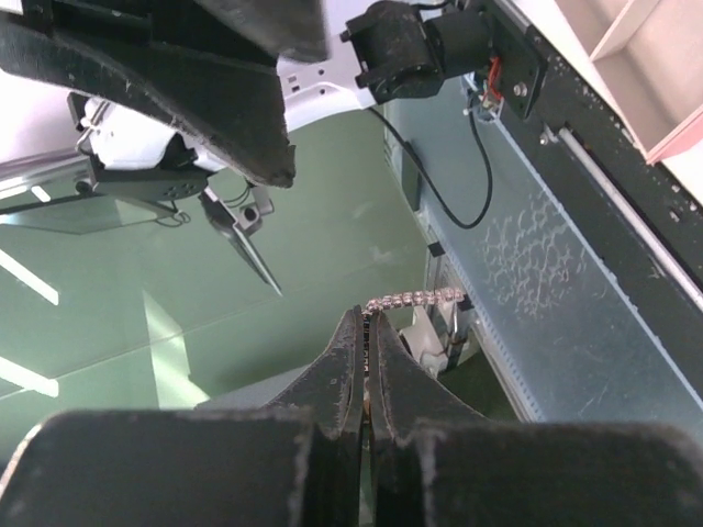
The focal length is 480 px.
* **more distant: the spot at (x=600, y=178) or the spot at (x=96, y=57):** the spot at (x=600, y=178)
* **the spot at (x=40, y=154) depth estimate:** 79.9 centimetres
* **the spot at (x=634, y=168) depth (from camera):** 35.6 centimetres
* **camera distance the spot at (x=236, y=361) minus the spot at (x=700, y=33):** 172.9 centimetres
